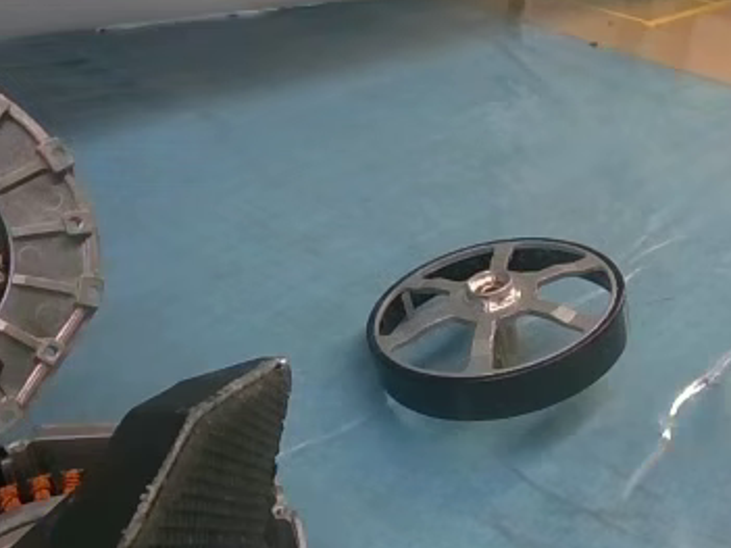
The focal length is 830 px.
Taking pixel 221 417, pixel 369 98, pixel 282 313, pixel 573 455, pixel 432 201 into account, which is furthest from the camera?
pixel 369 98

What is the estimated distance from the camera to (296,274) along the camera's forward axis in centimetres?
32.4

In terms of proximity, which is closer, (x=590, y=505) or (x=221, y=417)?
(x=221, y=417)

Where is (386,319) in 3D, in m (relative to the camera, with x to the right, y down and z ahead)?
(0.008, 0.016, 0.276)

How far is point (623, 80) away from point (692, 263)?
0.272 metres

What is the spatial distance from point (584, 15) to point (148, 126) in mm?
453

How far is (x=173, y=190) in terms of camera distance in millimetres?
389

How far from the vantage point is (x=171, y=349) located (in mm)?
281

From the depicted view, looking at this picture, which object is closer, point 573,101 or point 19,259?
point 19,259

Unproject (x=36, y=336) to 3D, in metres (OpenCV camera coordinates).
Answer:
(-0.077, 0.015, 0.204)

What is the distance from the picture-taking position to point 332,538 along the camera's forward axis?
0.208m

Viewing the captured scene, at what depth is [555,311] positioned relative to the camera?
9.64 inches

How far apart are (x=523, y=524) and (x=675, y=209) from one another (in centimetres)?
22.5

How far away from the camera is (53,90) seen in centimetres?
50.1

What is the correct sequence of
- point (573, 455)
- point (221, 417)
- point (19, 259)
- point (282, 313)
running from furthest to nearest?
point (282, 313)
point (573, 455)
point (19, 259)
point (221, 417)

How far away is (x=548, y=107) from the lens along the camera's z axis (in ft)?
1.677

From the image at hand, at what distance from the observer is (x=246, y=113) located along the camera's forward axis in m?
0.484

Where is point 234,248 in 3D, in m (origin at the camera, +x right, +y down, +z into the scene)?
(-0.052, -0.009, 0.342)

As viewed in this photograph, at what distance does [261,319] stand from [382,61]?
335 millimetres

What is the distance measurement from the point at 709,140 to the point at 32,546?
18.63 inches

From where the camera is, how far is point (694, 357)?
0.275 metres

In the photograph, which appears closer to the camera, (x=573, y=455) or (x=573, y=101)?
(x=573, y=455)
